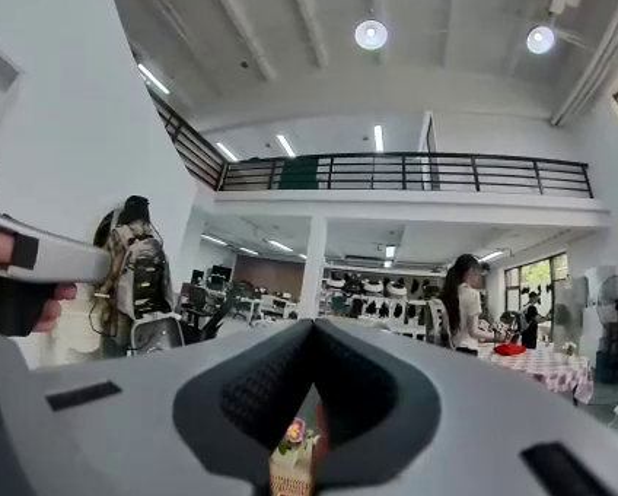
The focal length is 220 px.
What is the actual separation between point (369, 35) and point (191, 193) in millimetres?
3534

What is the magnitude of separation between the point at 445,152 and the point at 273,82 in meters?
4.616

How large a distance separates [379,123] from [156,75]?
6.672 m

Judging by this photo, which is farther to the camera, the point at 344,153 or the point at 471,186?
the point at 344,153

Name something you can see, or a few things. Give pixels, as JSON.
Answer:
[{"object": "box", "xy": [287, 489]}, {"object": "flowers", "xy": [290, 438]}]

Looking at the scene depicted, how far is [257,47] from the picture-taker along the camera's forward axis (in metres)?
3.780

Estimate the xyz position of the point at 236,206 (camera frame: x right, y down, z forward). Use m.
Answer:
(-1.480, -0.825, 4.325)

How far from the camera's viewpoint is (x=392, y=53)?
3421mm

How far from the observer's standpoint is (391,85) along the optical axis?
3.825m

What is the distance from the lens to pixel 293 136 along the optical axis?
610.6 centimetres

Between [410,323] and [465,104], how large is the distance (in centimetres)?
447.2

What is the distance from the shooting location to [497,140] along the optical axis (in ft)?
10.209

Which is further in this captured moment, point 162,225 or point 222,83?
point 222,83

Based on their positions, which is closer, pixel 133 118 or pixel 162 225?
pixel 133 118

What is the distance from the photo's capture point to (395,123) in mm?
4818

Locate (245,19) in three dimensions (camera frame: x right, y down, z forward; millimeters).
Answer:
(-1463, -4836, 3155)

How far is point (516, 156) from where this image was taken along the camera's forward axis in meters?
2.821

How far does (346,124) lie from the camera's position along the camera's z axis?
5.246 m
